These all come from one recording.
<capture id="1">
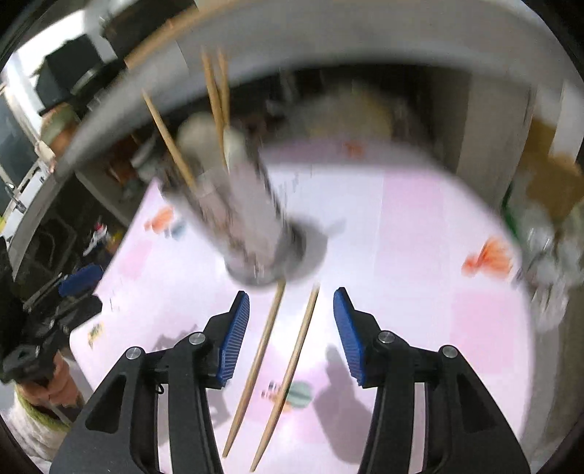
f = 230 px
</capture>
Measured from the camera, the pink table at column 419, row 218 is 26.2 cm away.
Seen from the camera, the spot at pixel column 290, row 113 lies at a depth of 51.7 cm.
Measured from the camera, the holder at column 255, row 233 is 21.1 cm away.
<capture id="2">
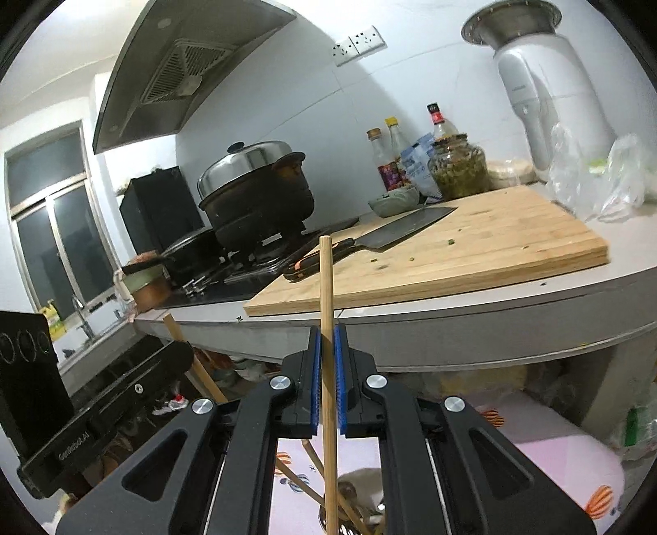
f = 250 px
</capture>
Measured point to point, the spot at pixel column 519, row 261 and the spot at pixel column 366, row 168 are 64.0 cm apart.
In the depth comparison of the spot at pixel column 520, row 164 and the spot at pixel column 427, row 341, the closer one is the spot at pixel column 427, row 341.
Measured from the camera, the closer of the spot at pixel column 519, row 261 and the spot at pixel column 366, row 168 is the spot at pixel column 519, row 261.
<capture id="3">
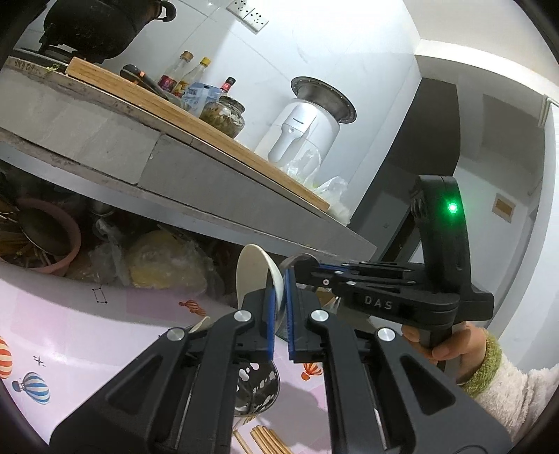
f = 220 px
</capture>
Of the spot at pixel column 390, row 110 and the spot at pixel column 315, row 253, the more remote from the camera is the spot at pixel column 390, row 110.
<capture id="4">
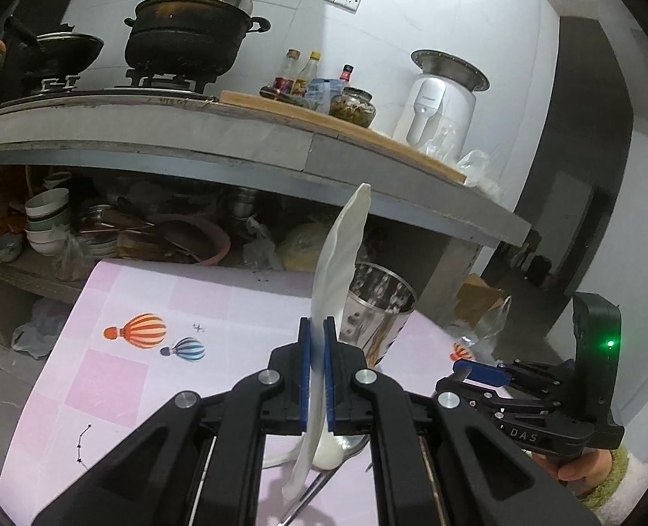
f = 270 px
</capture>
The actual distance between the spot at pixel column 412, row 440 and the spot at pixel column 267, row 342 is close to 35.7 cm.
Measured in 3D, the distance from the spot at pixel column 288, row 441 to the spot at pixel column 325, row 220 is 53.5 cm.
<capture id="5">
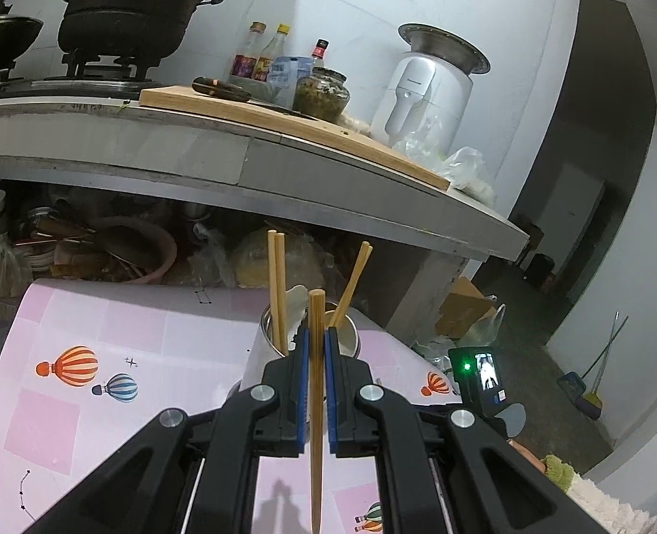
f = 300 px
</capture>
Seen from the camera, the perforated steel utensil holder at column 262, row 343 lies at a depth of 25.3 cm.
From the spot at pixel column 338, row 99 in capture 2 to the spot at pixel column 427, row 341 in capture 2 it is 75.0 cm.
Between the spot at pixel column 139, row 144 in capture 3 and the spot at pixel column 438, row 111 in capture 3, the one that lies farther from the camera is the spot at pixel column 438, row 111 in capture 3.
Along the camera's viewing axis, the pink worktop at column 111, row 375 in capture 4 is 22.9 cm out.
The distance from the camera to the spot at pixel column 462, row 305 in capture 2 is 18.6 cm.
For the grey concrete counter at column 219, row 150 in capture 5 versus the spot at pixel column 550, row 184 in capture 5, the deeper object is the spot at pixel column 550, row 184 in capture 5.
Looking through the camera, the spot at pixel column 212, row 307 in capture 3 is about 43.1 cm away.
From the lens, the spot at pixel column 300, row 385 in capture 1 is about 19.8 cm away.
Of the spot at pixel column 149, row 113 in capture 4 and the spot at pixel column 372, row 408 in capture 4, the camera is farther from the spot at pixel column 149, row 113 in capture 4.
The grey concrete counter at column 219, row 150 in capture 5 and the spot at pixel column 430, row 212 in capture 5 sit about 30.8 cm from each other.
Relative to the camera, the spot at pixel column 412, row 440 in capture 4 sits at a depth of 5.2 cm.
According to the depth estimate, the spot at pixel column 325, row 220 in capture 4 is 68.6 cm from the camera.
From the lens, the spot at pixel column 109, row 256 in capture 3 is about 36.8 cm away.
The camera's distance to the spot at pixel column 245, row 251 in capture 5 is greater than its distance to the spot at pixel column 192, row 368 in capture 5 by 21.8 cm.
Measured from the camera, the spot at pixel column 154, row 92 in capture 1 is 25.7 cm away.
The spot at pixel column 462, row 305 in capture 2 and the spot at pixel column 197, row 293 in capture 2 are 70.7 cm apart.
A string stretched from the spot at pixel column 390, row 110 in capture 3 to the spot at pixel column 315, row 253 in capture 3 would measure 143.7 cm.
